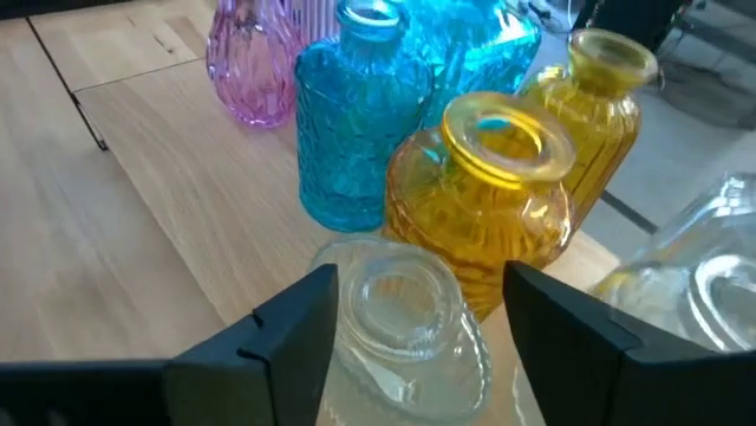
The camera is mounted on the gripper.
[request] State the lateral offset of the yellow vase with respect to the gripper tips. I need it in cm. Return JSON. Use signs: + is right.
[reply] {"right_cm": 2.4}
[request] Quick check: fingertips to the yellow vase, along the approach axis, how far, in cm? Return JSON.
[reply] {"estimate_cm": 2.3}
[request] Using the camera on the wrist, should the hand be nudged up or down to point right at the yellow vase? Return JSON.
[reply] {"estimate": "up"}
